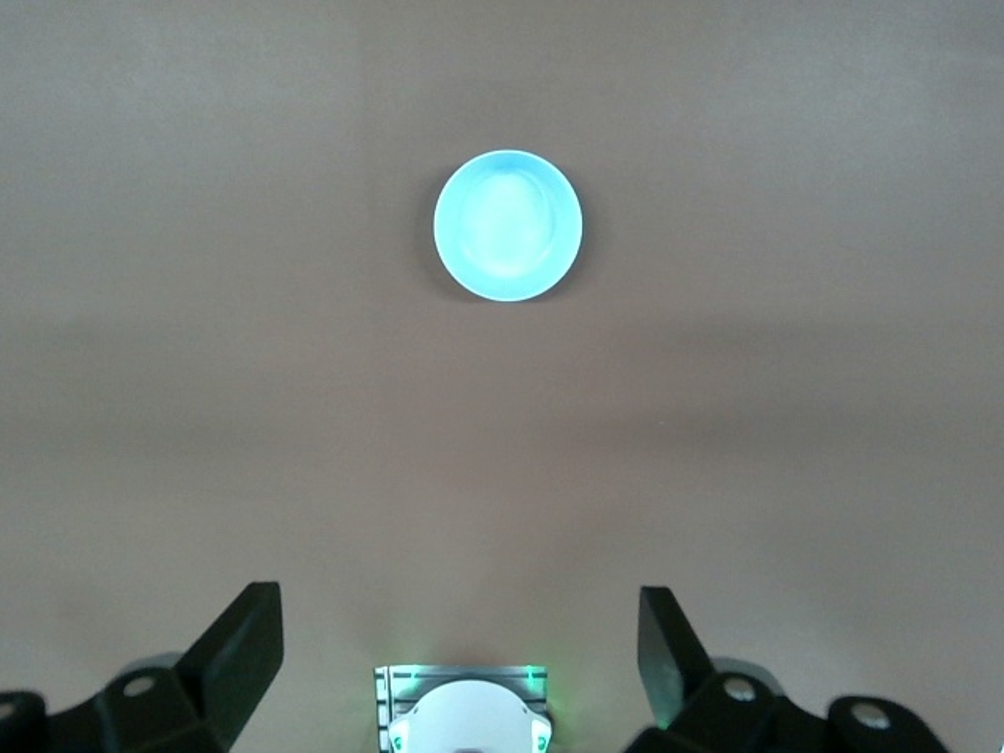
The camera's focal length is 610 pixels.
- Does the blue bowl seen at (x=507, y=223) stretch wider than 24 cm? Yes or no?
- no
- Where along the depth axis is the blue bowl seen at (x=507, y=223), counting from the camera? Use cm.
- ~53.1 cm
